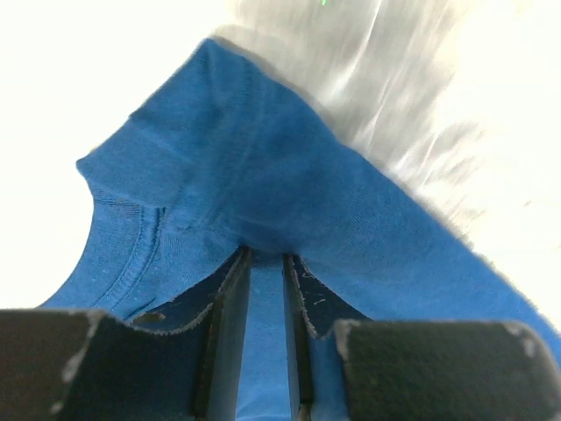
depth of pixel (497, 217) - 5.8 inches.
measured depth of pixel (460, 122) - 4.7 inches.
pixel (331, 176) distance from lens - 5.3 inches.
depth to pixel (351, 15) - 3.8 inches.
